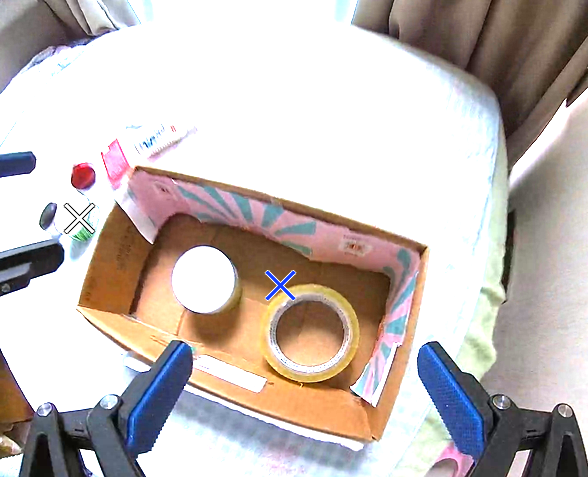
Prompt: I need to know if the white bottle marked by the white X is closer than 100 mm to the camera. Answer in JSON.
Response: {"answer": false}

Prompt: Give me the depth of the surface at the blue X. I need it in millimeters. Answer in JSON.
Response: {"answer_mm": 298}

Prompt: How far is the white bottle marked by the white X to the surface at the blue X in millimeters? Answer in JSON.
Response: {"answer_mm": 321}

